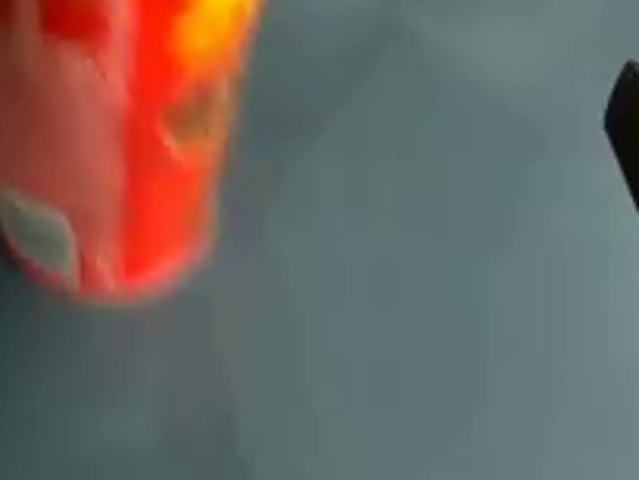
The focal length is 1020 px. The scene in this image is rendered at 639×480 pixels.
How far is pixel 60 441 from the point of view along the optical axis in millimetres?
270

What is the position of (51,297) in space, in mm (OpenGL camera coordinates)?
(-77, -17, -288)

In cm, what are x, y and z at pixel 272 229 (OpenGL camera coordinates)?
(-1.5, 0.3, -31.1)

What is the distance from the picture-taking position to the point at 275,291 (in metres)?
0.302

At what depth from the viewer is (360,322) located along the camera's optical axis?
30.1 centimetres

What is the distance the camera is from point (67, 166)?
0.232 meters

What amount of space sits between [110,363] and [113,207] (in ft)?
0.182

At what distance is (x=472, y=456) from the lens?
28.8cm

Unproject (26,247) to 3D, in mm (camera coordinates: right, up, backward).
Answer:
(-80, -3, -272)

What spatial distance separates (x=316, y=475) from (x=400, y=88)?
0.133m

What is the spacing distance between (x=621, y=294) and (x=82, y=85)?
184mm

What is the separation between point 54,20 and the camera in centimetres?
18.6

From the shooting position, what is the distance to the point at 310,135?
1.083ft

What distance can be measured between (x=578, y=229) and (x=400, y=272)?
0.192 ft

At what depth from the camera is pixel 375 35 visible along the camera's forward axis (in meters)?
0.354

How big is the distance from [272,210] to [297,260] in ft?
0.059

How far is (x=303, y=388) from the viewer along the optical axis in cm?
28.9

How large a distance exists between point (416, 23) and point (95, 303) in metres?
0.153
